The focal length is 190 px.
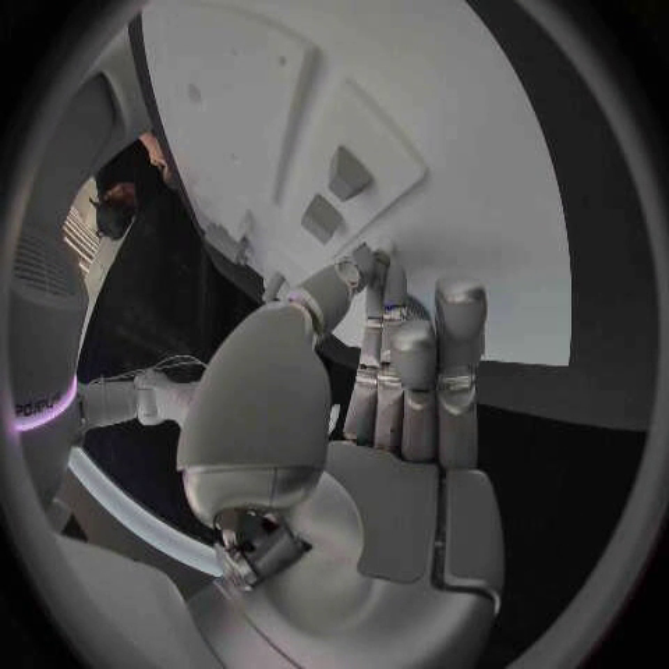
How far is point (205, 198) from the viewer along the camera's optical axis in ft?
0.57

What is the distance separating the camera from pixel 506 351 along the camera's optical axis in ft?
0.44

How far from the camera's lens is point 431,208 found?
0.09 metres

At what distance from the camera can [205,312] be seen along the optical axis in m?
1.24

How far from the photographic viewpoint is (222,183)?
14.3cm

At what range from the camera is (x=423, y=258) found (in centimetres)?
11.8

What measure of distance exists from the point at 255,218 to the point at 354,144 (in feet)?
0.50

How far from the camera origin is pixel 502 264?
8.3cm

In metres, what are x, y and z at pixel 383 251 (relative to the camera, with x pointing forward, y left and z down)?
(0.119, -0.031, -0.044)

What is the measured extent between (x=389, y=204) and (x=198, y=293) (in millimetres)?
1509

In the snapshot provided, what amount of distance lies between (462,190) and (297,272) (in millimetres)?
191

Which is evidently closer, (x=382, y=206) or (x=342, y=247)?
(x=382, y=206)

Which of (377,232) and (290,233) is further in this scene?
(290,233)

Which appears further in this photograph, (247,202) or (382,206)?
(247,202)

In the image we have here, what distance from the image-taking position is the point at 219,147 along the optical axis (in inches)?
4.07

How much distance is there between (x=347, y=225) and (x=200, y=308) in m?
1.51

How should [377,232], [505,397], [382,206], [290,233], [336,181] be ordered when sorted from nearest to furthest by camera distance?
[336,181] < [382,206] < [377,232] < [290,233] < [505,397]

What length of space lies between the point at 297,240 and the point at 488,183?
160 mm

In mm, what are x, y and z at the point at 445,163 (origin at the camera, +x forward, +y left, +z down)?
(64, -49, -62)

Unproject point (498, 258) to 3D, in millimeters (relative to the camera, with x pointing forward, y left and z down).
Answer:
(83, -93, -35)

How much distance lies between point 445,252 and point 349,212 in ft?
0.21

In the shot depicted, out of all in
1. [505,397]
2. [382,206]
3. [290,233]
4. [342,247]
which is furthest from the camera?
[505,397]

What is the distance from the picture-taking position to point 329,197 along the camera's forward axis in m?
0.10
